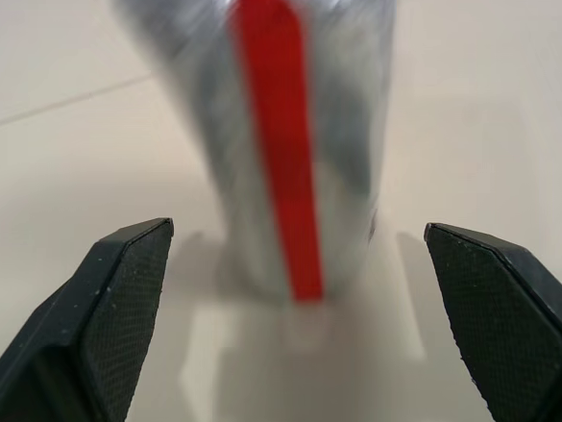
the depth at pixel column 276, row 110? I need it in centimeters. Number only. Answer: 6.5
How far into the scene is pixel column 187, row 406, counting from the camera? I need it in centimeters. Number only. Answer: 10.9
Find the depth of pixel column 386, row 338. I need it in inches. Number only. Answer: 4.3
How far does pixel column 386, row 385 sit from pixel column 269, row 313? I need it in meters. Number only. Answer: 0.040
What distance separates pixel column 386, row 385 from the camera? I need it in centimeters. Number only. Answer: 10.1
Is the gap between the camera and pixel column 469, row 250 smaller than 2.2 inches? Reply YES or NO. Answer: NO
